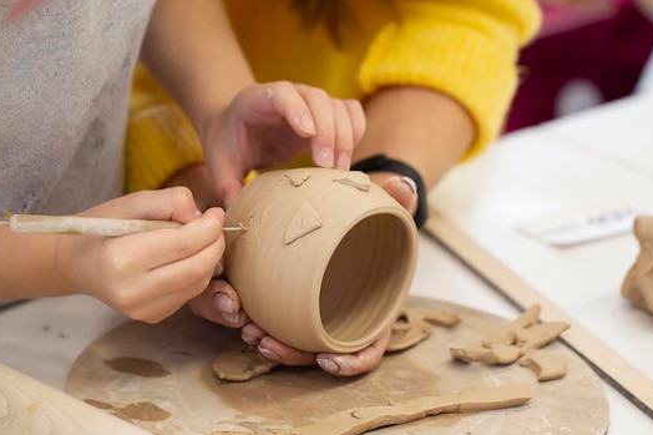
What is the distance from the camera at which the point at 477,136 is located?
114 cm

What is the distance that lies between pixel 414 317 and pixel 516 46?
1.59 ft

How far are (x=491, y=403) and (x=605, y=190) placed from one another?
1.78 feet

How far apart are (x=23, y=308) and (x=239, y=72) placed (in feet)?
1.03

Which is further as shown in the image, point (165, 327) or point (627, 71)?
point (627, 71)

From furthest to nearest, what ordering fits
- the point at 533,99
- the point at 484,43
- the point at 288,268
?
the point at 533,99 → the point at 484,43 → the point at 288,268

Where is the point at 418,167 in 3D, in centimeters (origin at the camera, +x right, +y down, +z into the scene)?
(10, -5, 104)

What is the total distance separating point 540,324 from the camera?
876mm

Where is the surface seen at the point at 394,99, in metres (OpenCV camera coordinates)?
(0.08, -0.13, 1.11)

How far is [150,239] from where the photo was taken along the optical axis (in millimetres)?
700

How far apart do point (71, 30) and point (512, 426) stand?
477 mm

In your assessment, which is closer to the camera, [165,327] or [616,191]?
[165,327]

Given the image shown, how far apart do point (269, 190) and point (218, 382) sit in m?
0.16

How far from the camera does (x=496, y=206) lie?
1.16m

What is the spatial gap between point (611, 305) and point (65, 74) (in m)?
0.55

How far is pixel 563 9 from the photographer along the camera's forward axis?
82.5 inches

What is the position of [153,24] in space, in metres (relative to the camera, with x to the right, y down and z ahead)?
(-0.18, -0.20, 1.00)

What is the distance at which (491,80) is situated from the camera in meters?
1.13

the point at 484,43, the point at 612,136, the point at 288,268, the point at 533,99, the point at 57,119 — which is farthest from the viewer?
the point at 533,99

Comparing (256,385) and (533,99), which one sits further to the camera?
(533,99)

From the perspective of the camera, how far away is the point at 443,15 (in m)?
1.16

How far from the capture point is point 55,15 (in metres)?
0.80

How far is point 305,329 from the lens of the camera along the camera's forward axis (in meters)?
0.73
